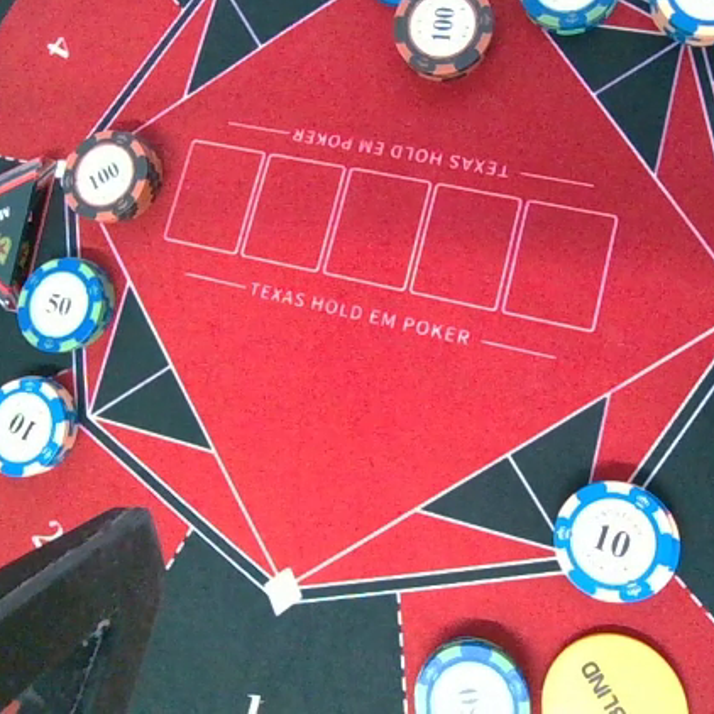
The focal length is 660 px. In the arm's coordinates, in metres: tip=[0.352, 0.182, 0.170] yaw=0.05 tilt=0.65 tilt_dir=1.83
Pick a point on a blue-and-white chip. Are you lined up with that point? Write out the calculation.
Blue-and-white chip: pixel (615, 535)
Where the gripper would land if it went straight down: (527, 481)
Error right in the image ≈ 0.030 m
Error up in the image ≈ -0.018 m
Image right, in the arm's axes = (cos(yaw), sin(yaw)) = (cos(0.05), sin(0.05)) = (0.999, 0.050)
Image up, in the arm's axes = (-sin(yaw), cos(yaw)) = (-0.050, 0.999)
Move = error right × image right + error up × image up = 0.030 × (0.999, 0.050) + (-0.018) × (-0.050, 0.999) = (0.031, -0.016) m
New position = tip + move = (0.352, 0.182) + (0.031, -0.016) = (0.383, 0.166) m
Length of the move = √(0.031² + (-0.016)²) = 0.035 m
Lined up (within 0.02 m)? 0.035 ≥ 0.02, so no
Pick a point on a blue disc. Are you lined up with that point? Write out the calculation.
Blue disc: pixel (27, 427)
Where the gripper would land if it went straight down: (527, 481)
Error right in the image ≈ -0.202 m
Error up in the image ≈ 0.018 m
Image right, in the arm's axes = (cos(yaw), sin(yaw)) = (cos(0.05), sin(0.05)) = (0.999, 0.050)
Image up, in the arm's axes = (-sin(yaw), cos(yaw)) = (-0.050, 0.999)
Move = error right × image right + error up × image up = -0.202 × (0.999, 0.050) + 0.018 × (-0.050, 0.999) = (-0.203, 0.008) m
New position = tip + move = (0.352, 0.182) + (-0.203, 0.008) = (0.149, 0.190) m
Length of the move = √((-0.203)² + 0.008²) = 0.203 m
Lined up (within 0.02 m)? 0.203 ≥ 0.02, so no
